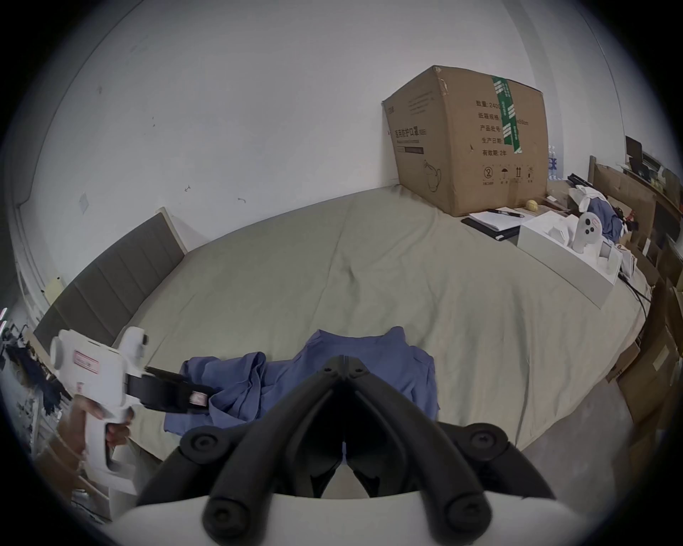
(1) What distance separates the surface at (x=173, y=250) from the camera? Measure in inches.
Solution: The depth at the surface at (x=173, y=250) is 41.3 inches.
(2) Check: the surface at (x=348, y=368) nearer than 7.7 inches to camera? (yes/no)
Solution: yes
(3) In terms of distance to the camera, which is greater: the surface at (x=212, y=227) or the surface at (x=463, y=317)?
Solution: Of the surface at (x=212, y=227) and the surface at (x=463, y=317), the one with the larger depth is the surface at (x=212, y=227).
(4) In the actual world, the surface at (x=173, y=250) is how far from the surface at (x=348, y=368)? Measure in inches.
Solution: The segment joining the surface at (x=173, y=250) and the surface at (x=348, y=368) has a length of 59.0 inches.
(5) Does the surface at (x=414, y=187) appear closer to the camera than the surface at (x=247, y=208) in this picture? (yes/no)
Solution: yes
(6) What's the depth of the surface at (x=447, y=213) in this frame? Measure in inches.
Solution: The camera sees the surface at (x=447, y=213) at a depth of 24.9 inches.
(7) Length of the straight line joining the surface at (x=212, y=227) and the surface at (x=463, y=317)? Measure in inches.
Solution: Measured point to point, the surface at (x=212, y=227) and the surface at (x=463, y=317) are 55.4 inches apart.
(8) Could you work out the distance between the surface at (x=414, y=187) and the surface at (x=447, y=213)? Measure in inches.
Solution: The direct distance between the surface at (x=414, y=187) and the surface at (x=447, y=213) works out to 13.0 inches.
